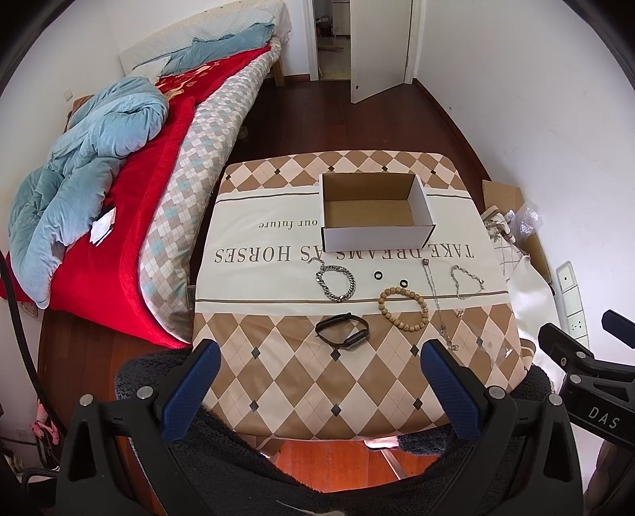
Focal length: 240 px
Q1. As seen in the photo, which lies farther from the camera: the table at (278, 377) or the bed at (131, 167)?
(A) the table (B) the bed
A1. B

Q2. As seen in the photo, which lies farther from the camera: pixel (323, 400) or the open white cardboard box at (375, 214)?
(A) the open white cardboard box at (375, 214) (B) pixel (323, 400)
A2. A

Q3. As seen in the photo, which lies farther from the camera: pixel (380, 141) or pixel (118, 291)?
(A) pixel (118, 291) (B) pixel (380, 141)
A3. B

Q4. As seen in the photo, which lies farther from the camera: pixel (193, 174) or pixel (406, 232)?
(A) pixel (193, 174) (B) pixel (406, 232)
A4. A

